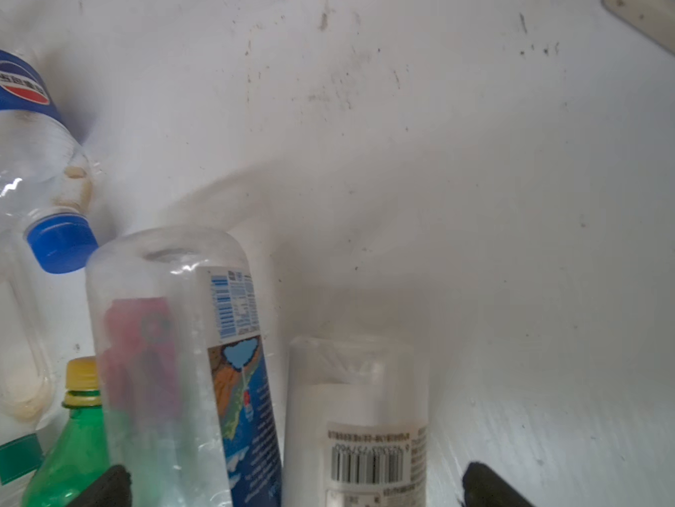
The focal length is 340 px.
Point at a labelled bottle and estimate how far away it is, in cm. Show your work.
Pixel: (190, 424)
Edges: (106, 426), (271, 403)
Size in the image = √((271 - 106)² + (426 - 403)²) = 167 px
True size ≈ 7.2 cm
Depth = focal length · true size / size in the image = 340 · 7.2 / 167 = 14.7 cm
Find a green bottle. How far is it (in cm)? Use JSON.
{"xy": [77, 460], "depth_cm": 16.2}
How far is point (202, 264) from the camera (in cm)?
14.0
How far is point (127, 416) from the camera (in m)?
0.143
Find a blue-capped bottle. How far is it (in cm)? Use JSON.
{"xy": [20, 159], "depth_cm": 18.1}
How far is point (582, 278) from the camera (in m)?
0.152
